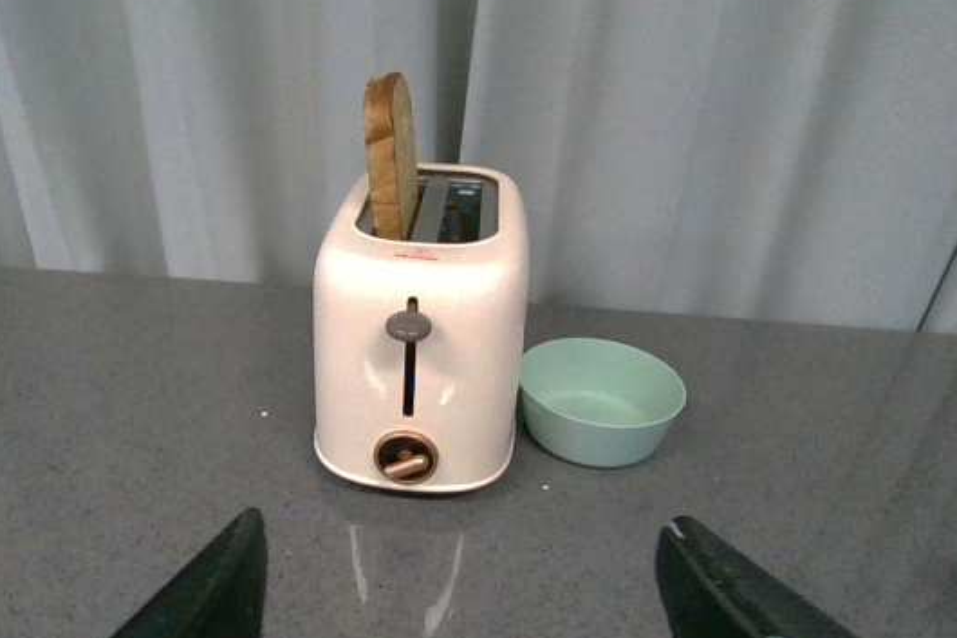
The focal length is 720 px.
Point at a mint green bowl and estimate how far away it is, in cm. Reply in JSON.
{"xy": [603, 402], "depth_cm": 56.7}
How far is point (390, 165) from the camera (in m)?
0.415
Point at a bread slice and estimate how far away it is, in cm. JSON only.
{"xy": [390, 154], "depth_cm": 41.2}
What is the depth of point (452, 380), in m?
0.408
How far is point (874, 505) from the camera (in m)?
0.476
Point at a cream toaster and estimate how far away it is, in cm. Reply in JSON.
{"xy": [419, 317], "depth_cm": 36.4}
